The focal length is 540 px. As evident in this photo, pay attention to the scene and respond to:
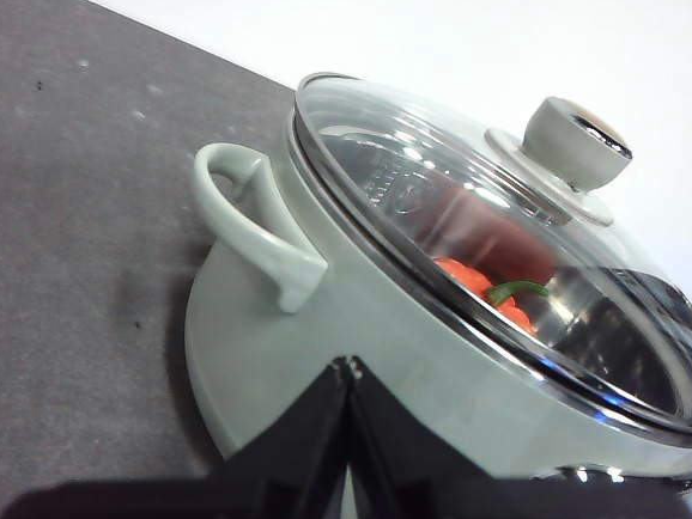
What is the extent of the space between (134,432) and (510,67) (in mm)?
775

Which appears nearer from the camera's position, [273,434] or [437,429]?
[273,434]

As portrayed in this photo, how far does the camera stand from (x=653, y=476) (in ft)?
0.62

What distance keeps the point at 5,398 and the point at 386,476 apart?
203mm

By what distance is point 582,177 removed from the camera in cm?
22.6

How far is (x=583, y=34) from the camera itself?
81.9 centimetres

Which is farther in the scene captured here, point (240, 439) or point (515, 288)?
point (515, 288)

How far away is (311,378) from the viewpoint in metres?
0.20

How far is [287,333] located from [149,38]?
0.55 m

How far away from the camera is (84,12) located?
0.59 metres

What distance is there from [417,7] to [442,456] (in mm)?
753

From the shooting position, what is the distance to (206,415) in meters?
0.24

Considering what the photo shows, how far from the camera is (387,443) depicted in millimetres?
88

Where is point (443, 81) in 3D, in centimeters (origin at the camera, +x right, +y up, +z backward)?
(14.6, 26.6, -81.8)

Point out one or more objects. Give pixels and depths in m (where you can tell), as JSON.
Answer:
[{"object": "glass lid", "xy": [492, 242]}, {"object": "steamer", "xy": [362, 318], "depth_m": 0.182}, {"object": "pumpkin", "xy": [480, 286]}]

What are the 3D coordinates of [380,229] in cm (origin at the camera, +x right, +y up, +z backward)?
(1.1, 1.0, -17.8)

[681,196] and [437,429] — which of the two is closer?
[437,429]

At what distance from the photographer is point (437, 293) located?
16.9cm
